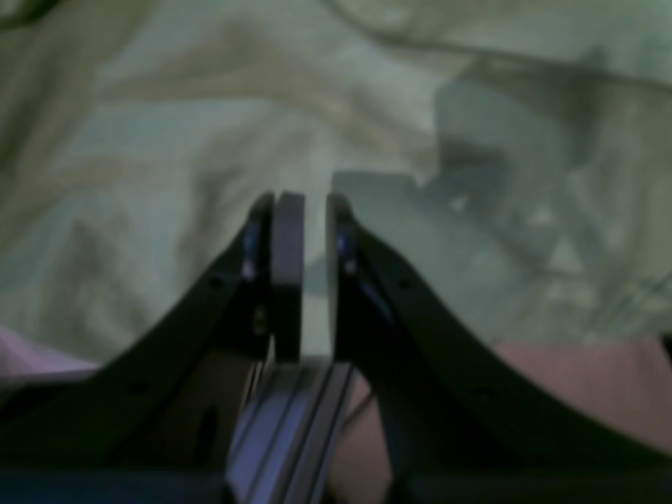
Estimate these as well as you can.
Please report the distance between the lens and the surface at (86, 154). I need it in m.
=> Roughly 0.196m.
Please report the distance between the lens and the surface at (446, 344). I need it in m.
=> Roughly 0.067m.
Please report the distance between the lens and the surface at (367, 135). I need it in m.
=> Roughly 0.177m.
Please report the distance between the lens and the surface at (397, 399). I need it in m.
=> Roughly 0.076m.
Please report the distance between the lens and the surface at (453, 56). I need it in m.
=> Roughly 0.156m.
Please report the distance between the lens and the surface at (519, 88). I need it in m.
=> Roughly 0.156m.
